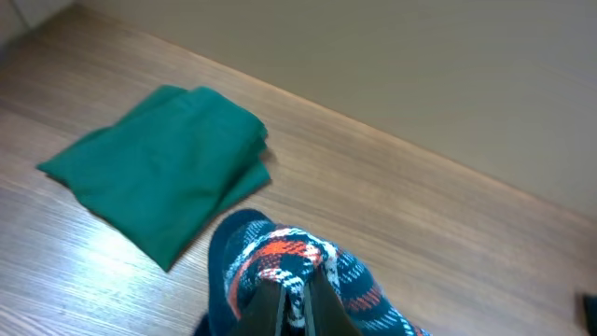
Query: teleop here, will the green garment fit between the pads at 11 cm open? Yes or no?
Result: no
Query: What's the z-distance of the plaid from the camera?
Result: ~8.8 cm
